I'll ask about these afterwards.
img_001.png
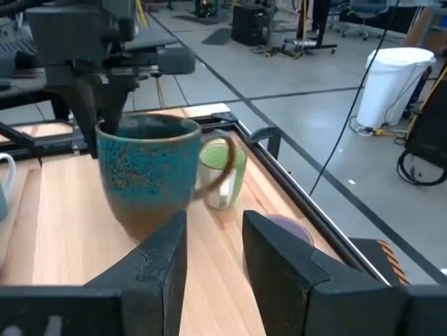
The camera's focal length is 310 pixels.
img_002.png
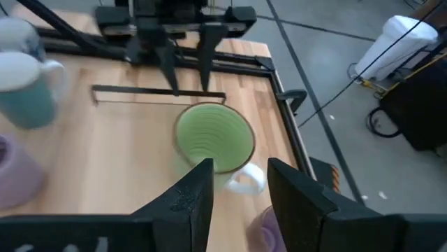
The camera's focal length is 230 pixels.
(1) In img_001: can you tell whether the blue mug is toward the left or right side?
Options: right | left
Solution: left
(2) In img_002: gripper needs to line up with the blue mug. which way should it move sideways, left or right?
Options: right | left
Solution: left
